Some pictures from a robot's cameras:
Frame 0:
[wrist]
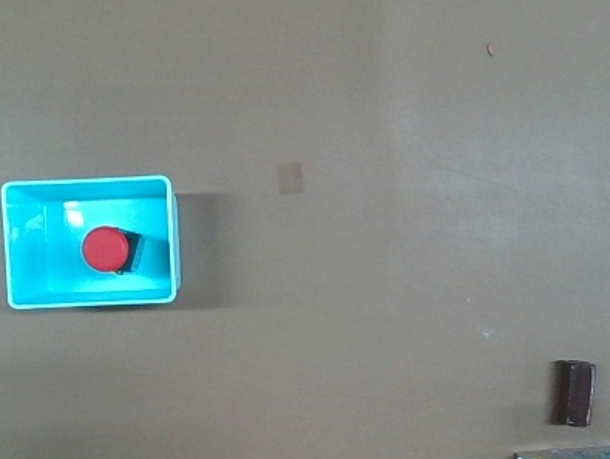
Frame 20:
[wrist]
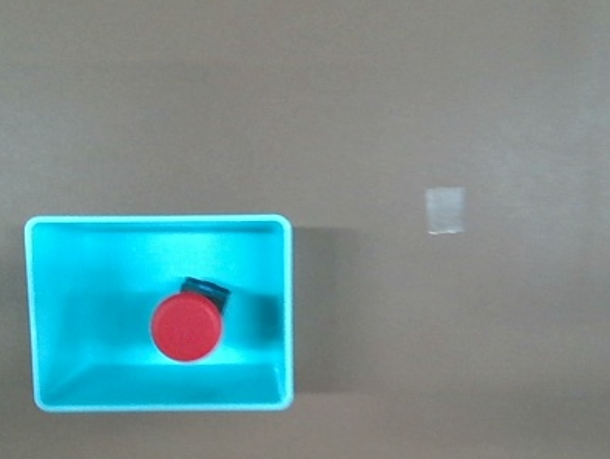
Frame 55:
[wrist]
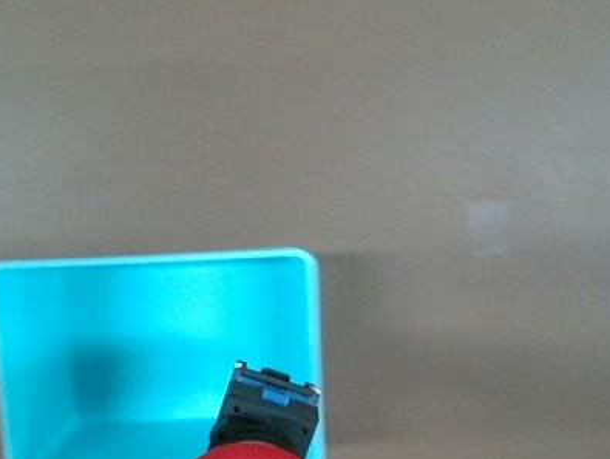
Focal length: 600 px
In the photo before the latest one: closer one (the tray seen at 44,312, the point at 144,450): the tray seen at 44,312
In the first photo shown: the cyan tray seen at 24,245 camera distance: 52.6 cm
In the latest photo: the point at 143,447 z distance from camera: 29.8 cm
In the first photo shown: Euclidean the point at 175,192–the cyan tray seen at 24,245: 14.5 cm
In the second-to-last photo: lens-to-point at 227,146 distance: 39.1 cm
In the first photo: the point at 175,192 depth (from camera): 58.0 cm
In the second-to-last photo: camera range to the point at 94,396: 33.7 cm
